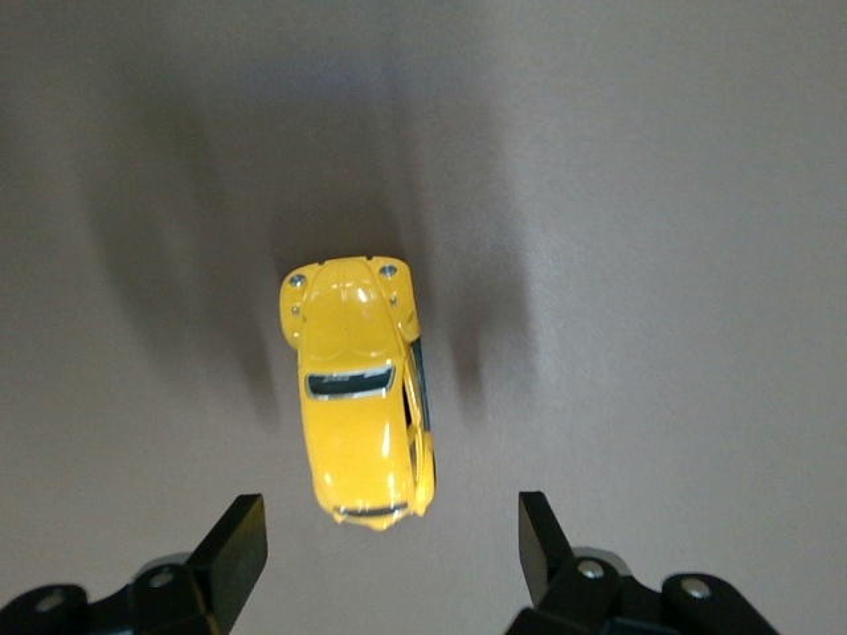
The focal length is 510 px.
Input: How far forward until the jaws are level with the yellow beetle car located at x=348, y=314? No need to be exact.
Output: 10 millimetres.
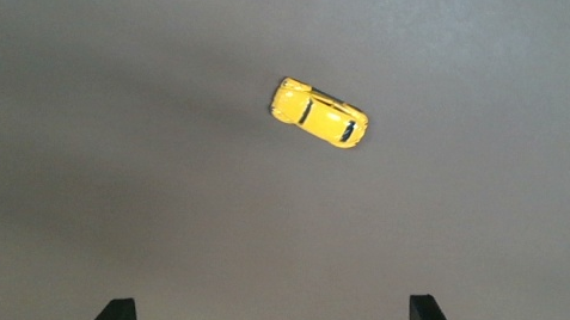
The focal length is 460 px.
Input: How far forward until the jaws are level with the yellow beetle car located at x=330, y=120? No need to be exact.
Output: 329 millimetres.
